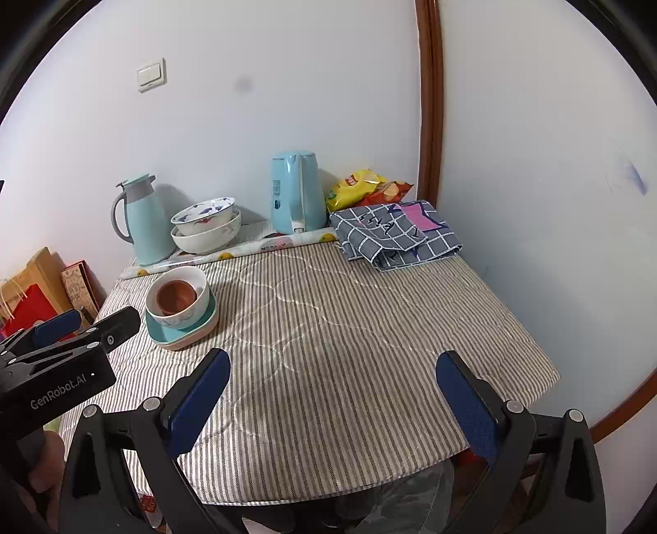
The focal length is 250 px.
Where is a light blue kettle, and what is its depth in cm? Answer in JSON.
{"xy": [297, 201], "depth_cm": 52.0}
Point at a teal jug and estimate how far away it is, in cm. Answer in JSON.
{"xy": [147, 223], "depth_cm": 51.1}
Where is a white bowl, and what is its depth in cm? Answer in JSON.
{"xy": [192, 275], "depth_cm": 40.5}
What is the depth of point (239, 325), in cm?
40.6
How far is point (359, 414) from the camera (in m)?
0.284
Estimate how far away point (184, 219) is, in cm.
59.6
